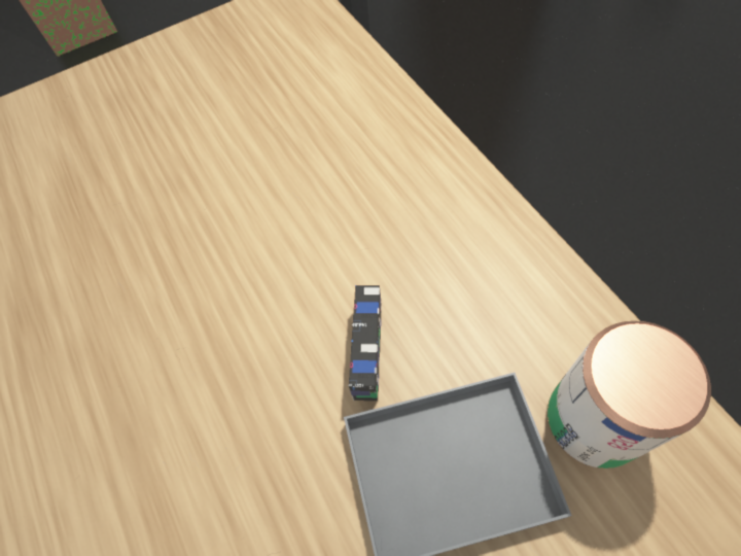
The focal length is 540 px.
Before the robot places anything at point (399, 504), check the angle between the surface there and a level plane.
Approximately 0°

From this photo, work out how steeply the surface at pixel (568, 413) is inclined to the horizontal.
Approximately 90°

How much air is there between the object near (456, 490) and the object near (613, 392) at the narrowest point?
Approximately 1.3 cm

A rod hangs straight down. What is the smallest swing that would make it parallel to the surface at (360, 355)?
Approximately 90°

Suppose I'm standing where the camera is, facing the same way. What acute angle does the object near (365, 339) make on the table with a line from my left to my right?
Approximately 87°

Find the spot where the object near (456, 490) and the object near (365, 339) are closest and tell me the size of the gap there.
Approximately 1.0 cm

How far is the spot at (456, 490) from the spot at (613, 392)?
Approximately 14.5 cm

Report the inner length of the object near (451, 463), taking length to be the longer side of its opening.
Approximately 13.5 cm

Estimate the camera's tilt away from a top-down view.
Approximately 29°

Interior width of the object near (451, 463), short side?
Approximately 10.4 cm

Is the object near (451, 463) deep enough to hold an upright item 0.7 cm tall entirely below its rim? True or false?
True

